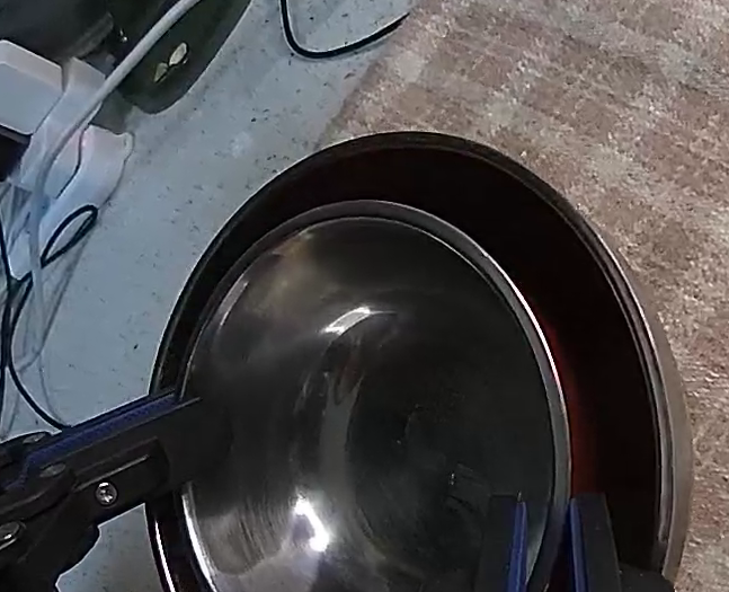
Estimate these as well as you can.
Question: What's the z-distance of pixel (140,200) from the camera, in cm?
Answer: approx. 42 centimetres

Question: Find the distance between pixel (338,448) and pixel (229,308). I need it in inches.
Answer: approx. 2 inches

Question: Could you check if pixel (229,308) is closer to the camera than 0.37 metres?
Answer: yes

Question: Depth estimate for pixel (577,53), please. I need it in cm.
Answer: approx. 21 centimetres

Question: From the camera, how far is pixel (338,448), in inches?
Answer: approx. 7 inches

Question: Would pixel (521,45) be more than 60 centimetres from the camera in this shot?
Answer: no

